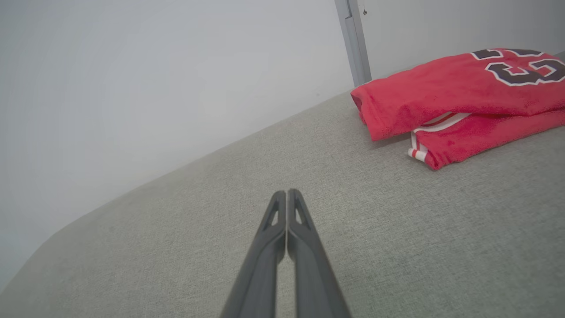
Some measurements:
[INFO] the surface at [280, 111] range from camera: 63.6 cm
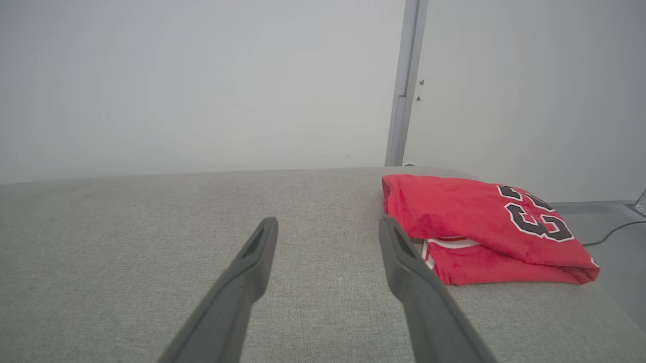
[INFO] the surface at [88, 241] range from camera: 29.4 cm
